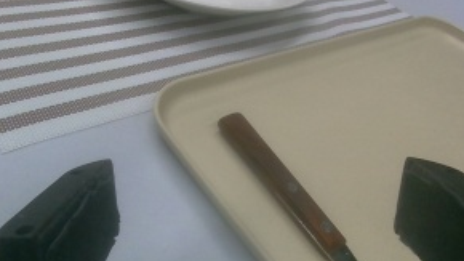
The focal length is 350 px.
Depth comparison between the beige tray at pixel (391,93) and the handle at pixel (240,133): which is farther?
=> The beige tray.
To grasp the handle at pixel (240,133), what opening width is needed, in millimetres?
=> Approximately 15 mm.
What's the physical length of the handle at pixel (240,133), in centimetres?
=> Approximately 9.8 cm.
